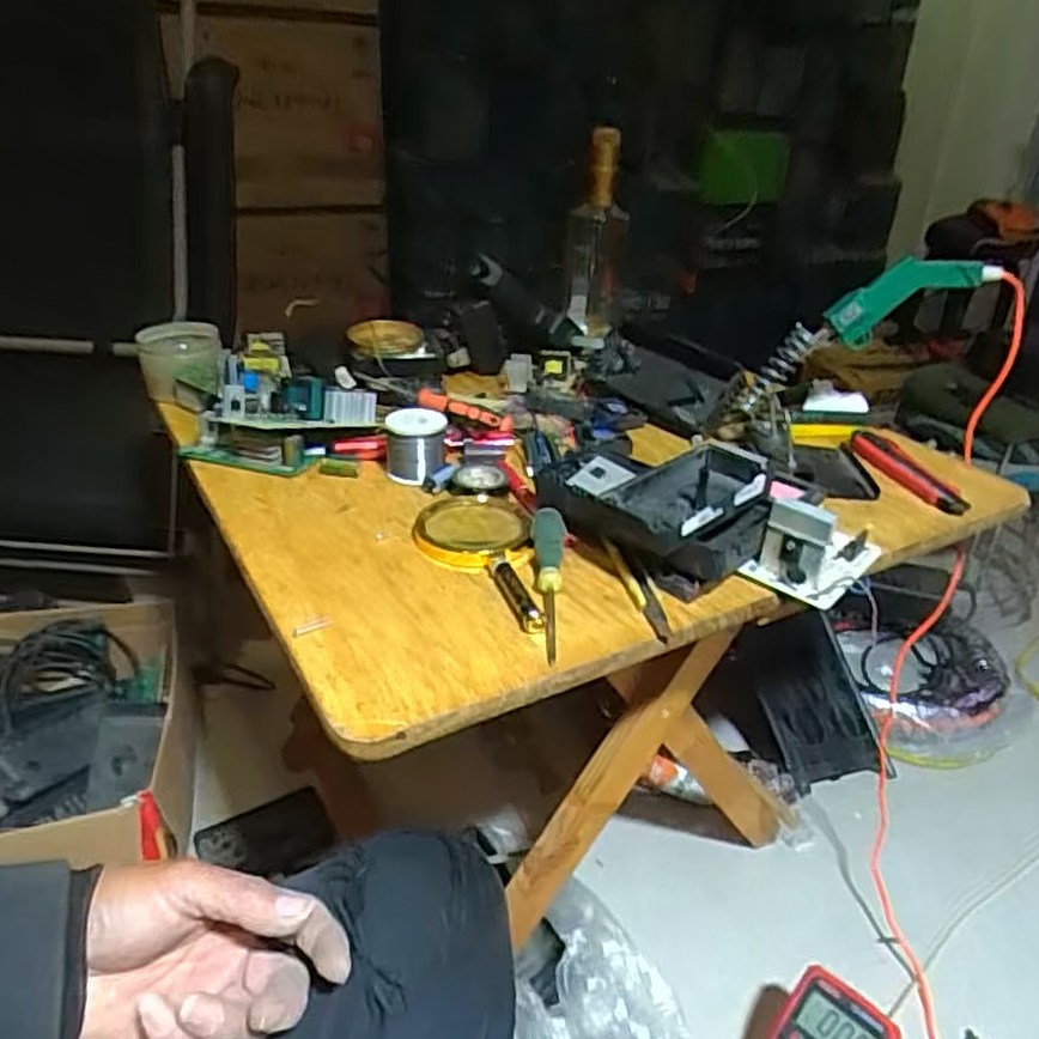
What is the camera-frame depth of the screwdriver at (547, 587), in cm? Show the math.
Opposite edges: (548, 507), (548, 664)
Physical size parallel to the image plane ~ 11.0 cm
Apparent size = 664 - 507 = 157 px
Focal length ~ 800 px
Distance = focal length * physical size / apparent size = 800 * 11.0 / 157 = 56.1 cm
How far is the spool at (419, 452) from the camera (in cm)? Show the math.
Opposite edges: (415, 407), (416, 486)
Physical size parallel to the image plane ~ 7.1 cm
Apparent size = sqrt((416 - 415)**2 + (486 - 407)**2) = 79 px
Distance = focal length * physical size / apparent size = 800 * 7.1 / 79 = 71.9 cm
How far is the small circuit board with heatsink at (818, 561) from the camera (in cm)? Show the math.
Opposite edges: (772, 503), (879, 558)
Physical size parallel to the image plane ~ 8.9 cm
Apparent size = sqrt((879 - 772)**2 + (558 - 503)**2) = 120 px
Distance = focal length * physical size / apparent size = 800 * 8.9 / 120 = 59.3 cm
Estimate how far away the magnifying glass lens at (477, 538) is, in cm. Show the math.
Opposite edges: (412, 528), (528, 540)
Physical size parallel to the image plane ~ 9.0 cm
Apparent size = sqrt((528 - 412)**2 + (540 - 528)**2) = 117 px
Distance = focal length * physical size / apparent size = 800 * 9.0 / 117 = 61.5 cm
